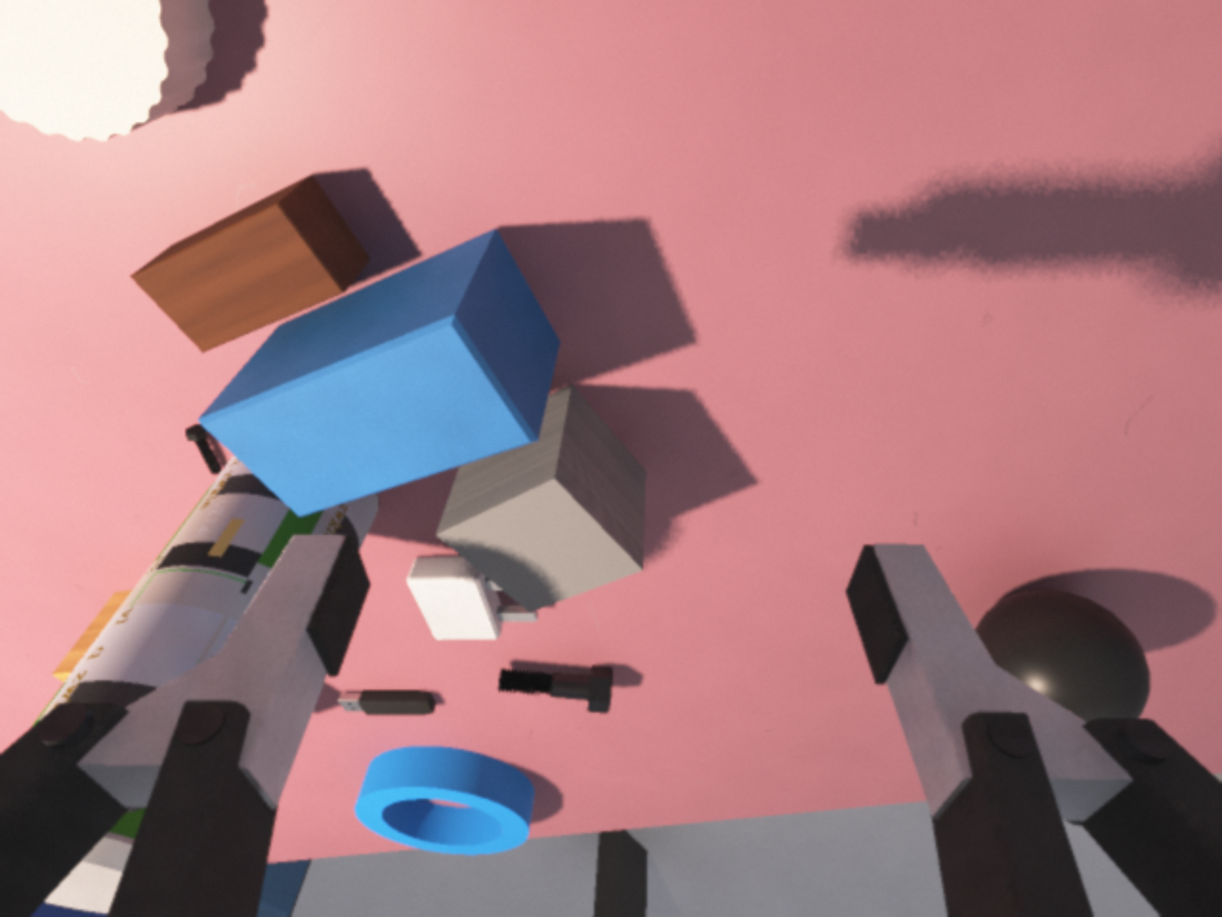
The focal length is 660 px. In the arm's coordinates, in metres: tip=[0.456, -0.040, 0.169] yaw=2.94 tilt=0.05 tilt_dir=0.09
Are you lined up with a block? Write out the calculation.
Block: at (394, 381)
Going straight down, the gripper lands at: (633, 256)
Offset right in the image ~ -0.054 m
Offset up in the image ~ -0.010 m
Image right, in the arm's axes = (cos(yaw), sin(yaw)) = (cos(2.94), sin(2.94)) = (-0.980, 0.200)
Image up, in the arm's axes = (-sin(yaw), cos(yaw)) = (-0.200, -0.980)
Move = offset right * image right + offset up * image up = -0.054 * (-0.980, 0.200) + (-0.010) * (-0.200, -0.980) = (0.055, -0.001) m
Goal = tip + move = (0.456, -0.040) + (0.055, -0.001) = (0.511, -0.041) m
Distance to move = sqrt(0.055**2 + (-0.001)**2) = 0.055 m
Lined up (within 0.02 m)? 0.055 >= 0.02, so no
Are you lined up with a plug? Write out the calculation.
Plug: at (461, 598)
Going straight down, the gripper lands at: (633, 256)
Offset right in the image ~ -0.065 m
Offset up in the image ~ -0.144 m
Image right, in the arm's axes = (cos(yaw), sin(yaw)) = (cos(2.94), sin(2.94)) = (-0.980, 0.200)
Image up, in the arm's axes = (-sin(yaw), cos(yaw)) = (-0.200, -0.980)
Move = offset right * image right + offset up * image up = -0.065 * (-0.980, 0.200) + (-0.144) * (-0.200, -0.980) = (0.092, 0.128) m
Goal = tip + move = (0.456, -0.040) + (0.092, 0.128) = (0.548, 0.088) m
Distance to move = sqrt(0.092**2 + 0.128**2) = 0.158 m
Lined up (within 0.02 m)? 0.158 >= 0.02, so no
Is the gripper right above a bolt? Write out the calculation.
Bolt: at (203, 446)
Going straight down, the gripper lands at: (633, 256)
Offset right in the image ~ -0.151 m
Offset up in the image ~ -0.076 m
Image right, in the arm's axes = (cos(yaw), sin(yaw)) = (cos(2.94), sin(2.94)) = (-0.980, 0.200)
Image up, in the arm's axes = (-sin(yaw), cos(yaw)) = (-0.200, -0.980)
Move = offset right * image right + offset up * image up = -0.151 * (-0.980, 0.200) + (-0.076) * (-0.200, -0.980) = (0.163, 0.044) m
Goal = tip + move = (0.456, -0.040) + (0.163, 0.044) = (0.619, 0.004) m
Distance to move = sqrt(0.163**2 + 0.044**2) = 0.169 m
Lined up (within 0.02 m)? 0.169 >= 0.02, so no
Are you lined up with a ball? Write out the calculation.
Ball: at (1070, 652)
Going straight down, the gripper lands at: (633, 256)
Offset right in the image ~ 0.157 m
Offset up in the image ~ -0.119 m
Image right, in the arm's axes = (cos(yaw), sin(yaw)) = (cos(2.94), sin(2.94)) = (-0.980, 0.200)
Image up, in the arm's axes = (-sin(yaw), cos(yaw)) = (-0.200, -0.980)
Move = offset right * image right + offset up * image up = 0.157 * (-0.980, 0.200) + (-0.119) * (-0.200, -0.980) = (-0.130, 0.148) m
Goal = tip + move = (0.456, -0.040) + (-0.130, 0.148) = (0.326, 0.108) m
Distance to move = sqrt((-0.130)**2 + 0.148**2) = 0.197 m
Lined up (within 0.02 m)? 0.197 >= 0.02, so no
